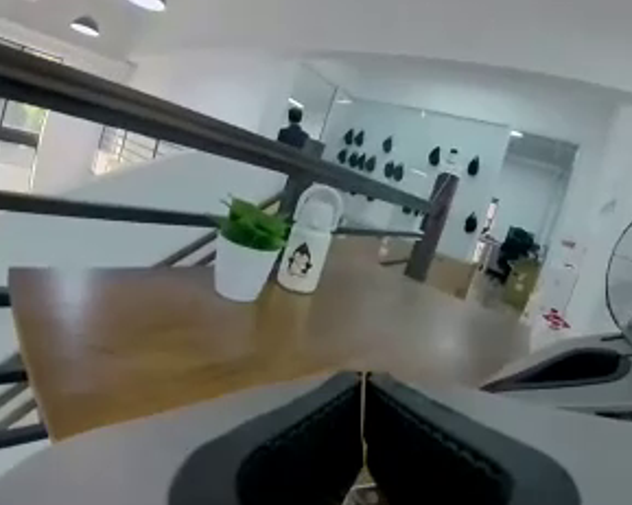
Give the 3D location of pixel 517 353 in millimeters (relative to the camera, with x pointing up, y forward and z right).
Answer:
(-231, 631, 427)

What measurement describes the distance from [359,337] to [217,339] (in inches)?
9.39

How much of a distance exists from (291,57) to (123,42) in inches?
168.08

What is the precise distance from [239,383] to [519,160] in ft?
16.222

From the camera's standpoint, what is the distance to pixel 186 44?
13.836ft

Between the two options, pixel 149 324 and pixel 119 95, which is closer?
pixel 149 324

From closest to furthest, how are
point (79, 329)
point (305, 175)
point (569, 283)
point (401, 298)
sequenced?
point (79, 329) < point (401, 298) < point (305, 175) < point (569, 283)

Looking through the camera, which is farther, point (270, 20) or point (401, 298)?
point (270, 20)

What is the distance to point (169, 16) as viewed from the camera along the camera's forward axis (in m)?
4.658

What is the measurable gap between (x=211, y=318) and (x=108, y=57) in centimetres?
685.4

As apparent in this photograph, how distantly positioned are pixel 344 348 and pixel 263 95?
139.74 inches

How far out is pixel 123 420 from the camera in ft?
0.856

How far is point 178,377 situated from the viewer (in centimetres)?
34.1

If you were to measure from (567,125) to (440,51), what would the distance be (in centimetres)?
204.1

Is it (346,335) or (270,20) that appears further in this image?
(270,20)

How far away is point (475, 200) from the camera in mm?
3835

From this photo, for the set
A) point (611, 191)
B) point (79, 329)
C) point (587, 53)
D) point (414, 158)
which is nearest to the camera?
point (79, 329)

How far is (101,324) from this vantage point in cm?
37.3

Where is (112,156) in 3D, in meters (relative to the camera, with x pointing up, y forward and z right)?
(1.606, 5.357, -3.674)

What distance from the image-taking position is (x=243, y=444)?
0.234 feet

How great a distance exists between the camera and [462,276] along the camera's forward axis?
142.31 inches

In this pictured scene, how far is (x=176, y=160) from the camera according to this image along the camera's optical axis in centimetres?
215.1

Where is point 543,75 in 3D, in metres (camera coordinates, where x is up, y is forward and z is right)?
(1.237, 1.787, 1.604)
